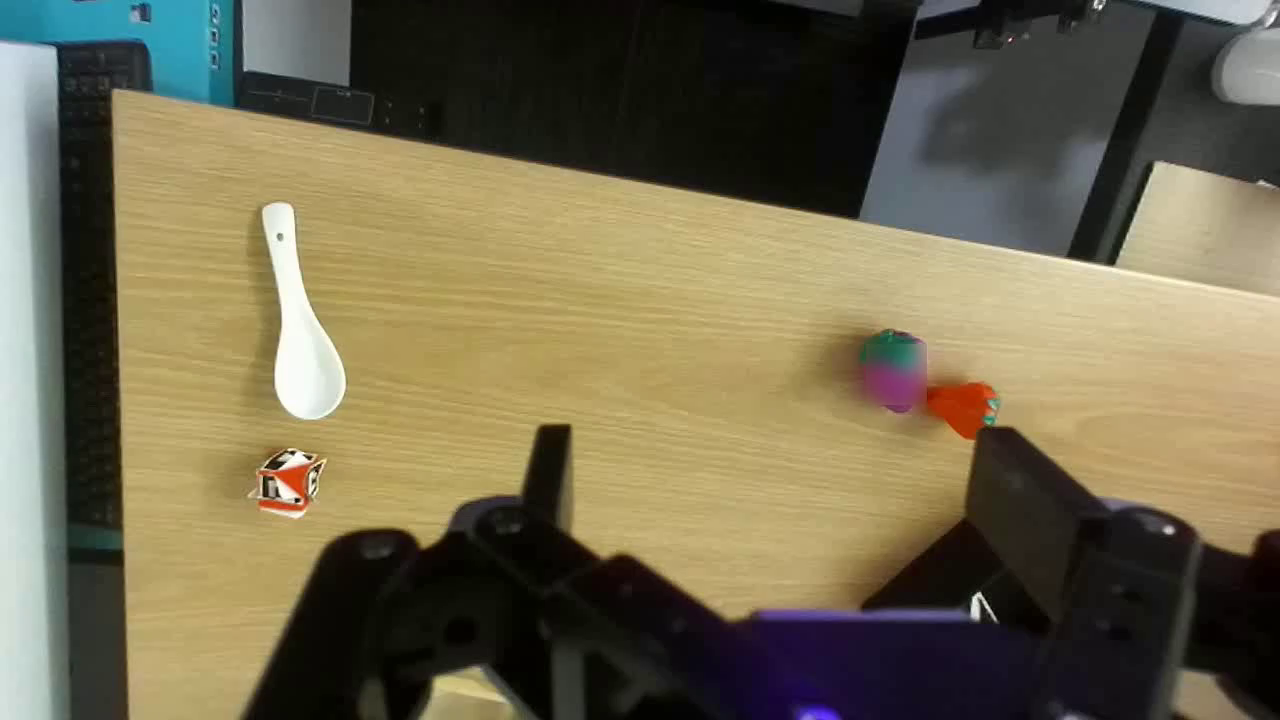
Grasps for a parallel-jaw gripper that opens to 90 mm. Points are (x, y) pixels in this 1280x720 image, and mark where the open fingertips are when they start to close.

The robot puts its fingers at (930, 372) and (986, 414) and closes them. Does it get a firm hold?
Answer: Yes

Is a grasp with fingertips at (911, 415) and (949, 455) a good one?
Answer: No

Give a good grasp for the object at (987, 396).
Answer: [[932, 423], [982, 369]]

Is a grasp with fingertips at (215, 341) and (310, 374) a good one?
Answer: No

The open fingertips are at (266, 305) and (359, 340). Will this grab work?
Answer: Yes

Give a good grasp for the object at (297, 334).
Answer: [[269, 312], [339, 307]]

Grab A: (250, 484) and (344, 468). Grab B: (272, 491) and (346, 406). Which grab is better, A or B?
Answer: A

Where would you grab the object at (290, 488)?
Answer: [[252, 453], [333, 490]]

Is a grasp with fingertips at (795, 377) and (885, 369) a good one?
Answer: No

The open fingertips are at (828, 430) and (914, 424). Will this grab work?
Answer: No

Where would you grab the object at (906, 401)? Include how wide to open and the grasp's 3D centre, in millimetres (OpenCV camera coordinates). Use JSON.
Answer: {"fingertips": [[837, 379], [928, 362]], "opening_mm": 75, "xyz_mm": [189, 6, 570]}

